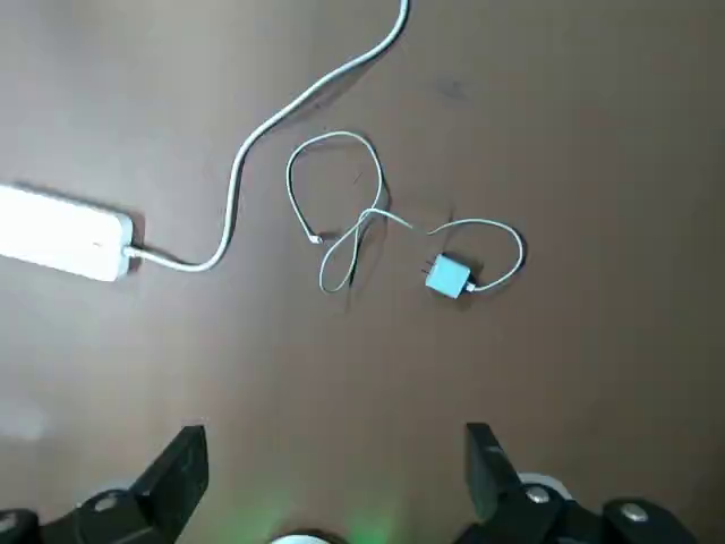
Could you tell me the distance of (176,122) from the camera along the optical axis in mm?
549

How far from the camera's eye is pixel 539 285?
0.572 meters

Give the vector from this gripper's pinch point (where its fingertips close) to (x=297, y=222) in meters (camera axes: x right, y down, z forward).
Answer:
(-0.078, -0.121, 0.416)

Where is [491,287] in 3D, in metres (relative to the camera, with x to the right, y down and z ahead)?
(0.167, 0.018, 0.576)

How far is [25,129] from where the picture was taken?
0.563 meters

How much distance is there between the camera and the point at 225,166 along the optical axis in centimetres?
55.9

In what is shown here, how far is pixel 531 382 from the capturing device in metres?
0.605

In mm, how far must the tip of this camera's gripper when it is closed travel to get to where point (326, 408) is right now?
502

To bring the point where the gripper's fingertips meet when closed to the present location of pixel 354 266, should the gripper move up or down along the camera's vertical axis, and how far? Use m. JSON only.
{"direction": "up", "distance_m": 0.064}

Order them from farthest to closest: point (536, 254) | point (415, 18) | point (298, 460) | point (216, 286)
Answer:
point (298, 460)
point (216, 286)
point (536, 254)
point (415, 18)

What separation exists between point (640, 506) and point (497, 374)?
21.22 inches

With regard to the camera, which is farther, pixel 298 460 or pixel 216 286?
pixel 298 460

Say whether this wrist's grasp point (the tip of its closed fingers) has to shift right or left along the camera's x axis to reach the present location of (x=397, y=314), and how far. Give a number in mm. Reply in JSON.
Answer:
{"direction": "right", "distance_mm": 53}

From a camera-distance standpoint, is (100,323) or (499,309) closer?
(499,309)

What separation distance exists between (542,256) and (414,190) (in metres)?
0.185

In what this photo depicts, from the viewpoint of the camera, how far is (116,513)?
92 mm

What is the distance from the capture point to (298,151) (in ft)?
1.797

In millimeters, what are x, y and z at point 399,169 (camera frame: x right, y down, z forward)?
(44, -130, 548)

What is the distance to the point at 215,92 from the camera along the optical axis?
0.538 metres

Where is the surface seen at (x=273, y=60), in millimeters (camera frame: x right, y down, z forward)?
(-109, -257, 525)

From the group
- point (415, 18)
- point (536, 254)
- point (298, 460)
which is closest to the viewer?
point (415, 18)

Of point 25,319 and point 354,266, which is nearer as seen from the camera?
point 354,266

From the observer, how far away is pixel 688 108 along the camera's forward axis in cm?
50.9

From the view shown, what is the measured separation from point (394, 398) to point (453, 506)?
202mm

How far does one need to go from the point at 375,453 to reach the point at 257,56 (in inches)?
22.13

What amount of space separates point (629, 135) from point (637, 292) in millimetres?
199

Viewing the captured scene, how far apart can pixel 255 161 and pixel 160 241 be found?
0.566 ft
